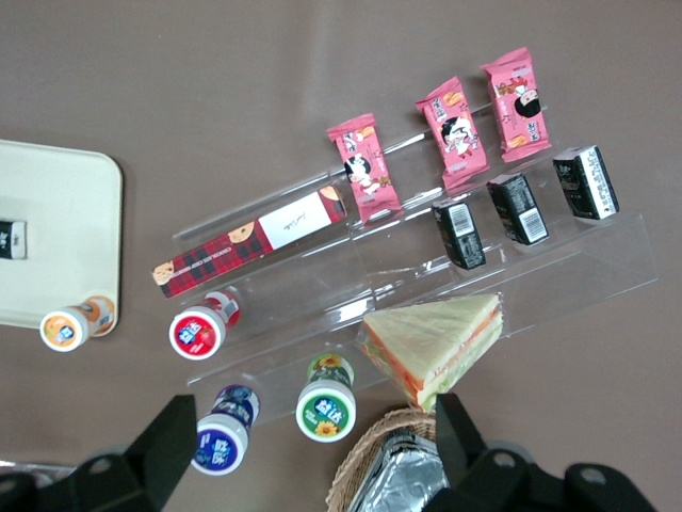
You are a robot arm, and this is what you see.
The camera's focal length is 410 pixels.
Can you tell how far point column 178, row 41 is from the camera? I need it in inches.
21.2 in
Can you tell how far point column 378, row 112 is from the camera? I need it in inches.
21.5 in
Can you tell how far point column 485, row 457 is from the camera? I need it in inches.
3.9 in
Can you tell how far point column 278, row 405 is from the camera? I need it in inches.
18.3 in
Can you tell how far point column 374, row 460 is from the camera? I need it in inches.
22.0 in
